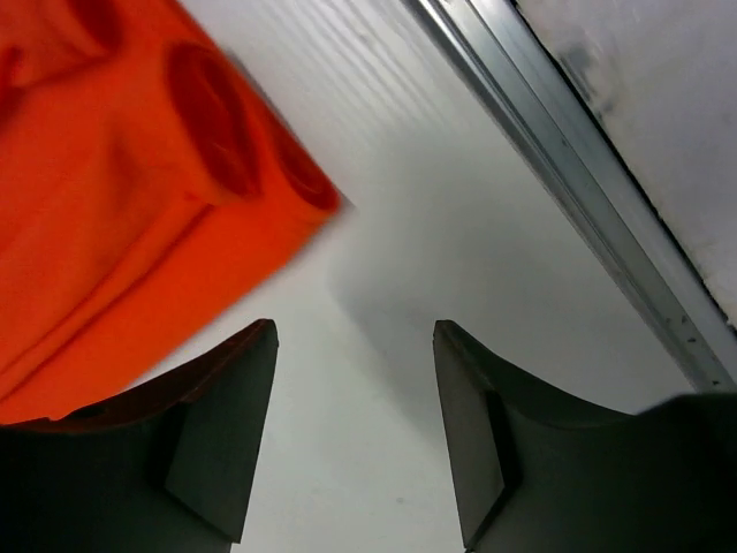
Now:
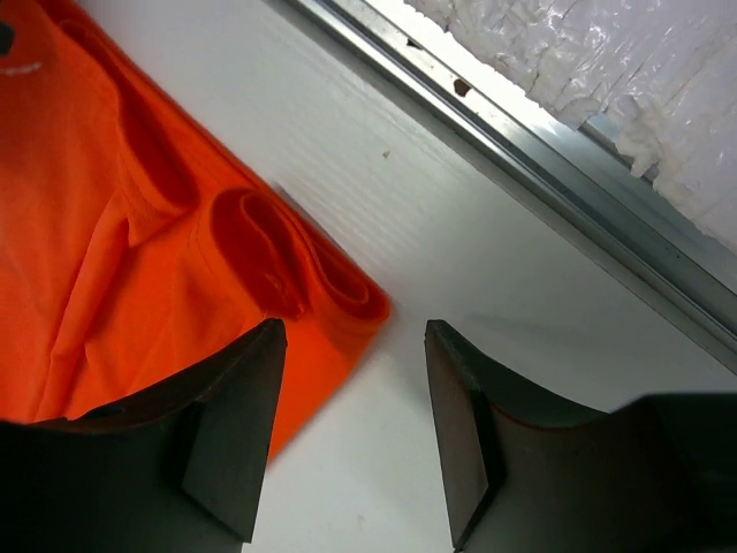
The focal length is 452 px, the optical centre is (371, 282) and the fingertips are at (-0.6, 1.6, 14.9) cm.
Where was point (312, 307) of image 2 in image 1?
[263, 190]
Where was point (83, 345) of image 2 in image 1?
out of view
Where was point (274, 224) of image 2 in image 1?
[230, 94]
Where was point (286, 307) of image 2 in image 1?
[233, 184]
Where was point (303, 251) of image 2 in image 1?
[259, 130]
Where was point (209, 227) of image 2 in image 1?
[160, 87]
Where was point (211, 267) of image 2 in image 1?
[152, 132]
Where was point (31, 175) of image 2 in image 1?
out of view
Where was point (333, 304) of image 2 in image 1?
[290, 193]
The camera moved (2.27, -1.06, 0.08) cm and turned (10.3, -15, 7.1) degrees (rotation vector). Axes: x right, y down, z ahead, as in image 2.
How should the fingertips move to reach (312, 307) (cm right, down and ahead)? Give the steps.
Same point in image 1: (263, 190)
Lens distortion: small
With the camera's turn undone = (263, 190) rotated by (-10.3, 15, -7.1) degrees = (379, 280)
Disparity in x = 379 - 312 = 67 px
Pixels from centre = 379 - 371 = 8 px
Depth = (focal length * move right - pixels from centre * move ahead) / disparity = (452 * 2.27 - 8 * 0.08) / 67 = (1026.04 - 0.64) / 67 = 1025.4 / 67 = 15.3 cm
Right of the camera = (x - centre x) * depth / focal length = (312 - 371) * 15.3 / 452 = -2.0 cm
Down from the camera = (y - centre y) * depth / focal length = (307 - 282) * 15.3 / 452 = 0.8 cm
From the fingertips = (right, down, depth) - fingertips = (-2.0, 0.8, 15.3) - (-0.6, 1.6, 14.9) = (-1.4, -0.8, 0.4) cm
Between the fingers? maybe
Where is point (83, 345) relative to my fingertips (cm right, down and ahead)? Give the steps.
Same point in image 1: out of view, so can't triangulate
Depth ~ 26.7 cm
Right of the camera ~ -17.3 cm
Down from the camera ~ 3.7 cm
From the fingertips = (right, down, depth) - fingertips = (-17.3, 3.7, 26.7) - (-0.6, 1.6, 14.9) = (-16.7, 2.1, 11.8) cm
Between the fingers? no
